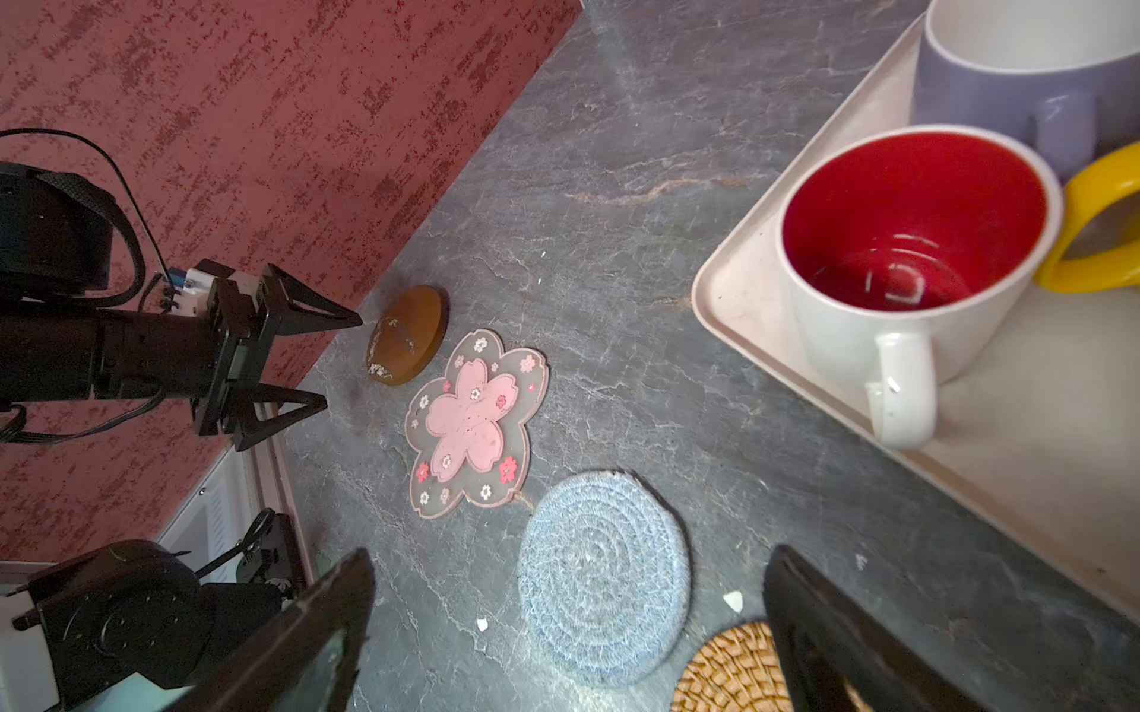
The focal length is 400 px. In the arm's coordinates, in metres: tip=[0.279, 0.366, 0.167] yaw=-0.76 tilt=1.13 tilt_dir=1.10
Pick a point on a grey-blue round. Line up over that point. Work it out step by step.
Grey-blue round: at (602, 577)
Where the gripper would land: (712, 599)
Offset right in the picture ≈ -0.058 m
Offset up in the picture ≈ 0.011 m
Picture right, in the arm's axes = (cos(yaw), sin(yaw)) = (cos(-0.76), sin(-0.76)) = (0.725, -0.689)
Picture up, in the arm's axes = (-sin(yaw), cos(yaw)) = (0.689, 0.725)
Move = offset right · picture right + offset up · picture up = -0.058 · (0.725, -0.689) + 0.011 · (0.689, 0.725) = (-0.034, 0.048) m
New position = tip + move = (0.279, 0.366) + (-0.034, 0.048) = (0.245, 0.414) m
Distance to move = √((-0.034)² + 0.048²) = 0.059 m
Lined up before moving (within 0.02 m)? 0.059 ≥ 0.02, so no
